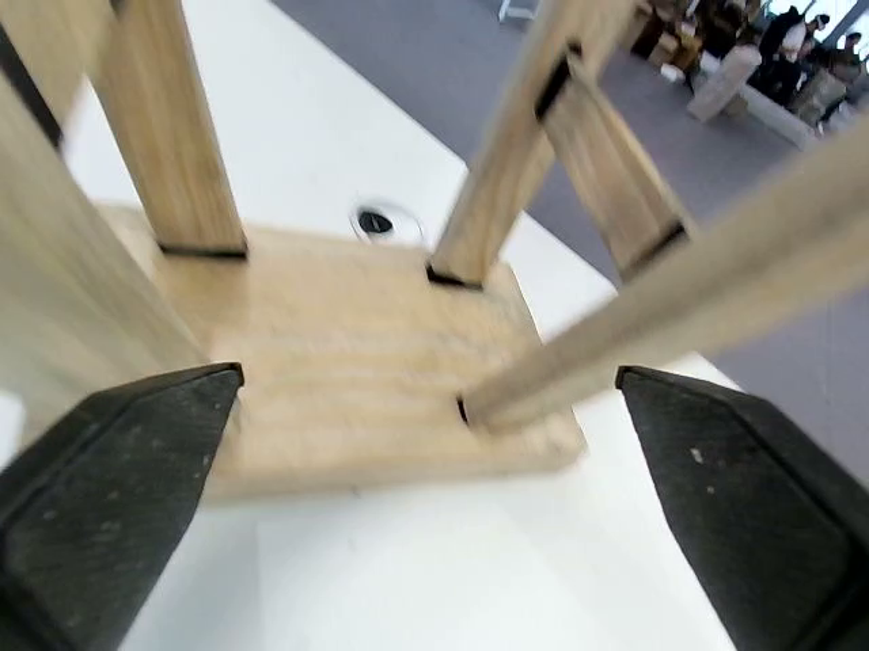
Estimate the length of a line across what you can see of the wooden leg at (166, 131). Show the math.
Physical size ≈ 3.7 cm
Endpoints: (119, 145), (209, 120)
Size in pixels = √((209 - 119)² + (145 - 120)²) = 93 px
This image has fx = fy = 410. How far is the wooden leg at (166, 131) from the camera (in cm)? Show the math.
Distance = focal length × physical size / size in pixels = 410 × 3.7 / 93 = 16.3 cm
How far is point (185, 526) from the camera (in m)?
0.078
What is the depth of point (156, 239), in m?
0.192
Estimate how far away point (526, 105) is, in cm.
18.2
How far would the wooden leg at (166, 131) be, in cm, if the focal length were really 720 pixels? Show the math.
Distance = focal length × physical size / size in pixels = 720 × 3.7 / 93 = 28.6 cm
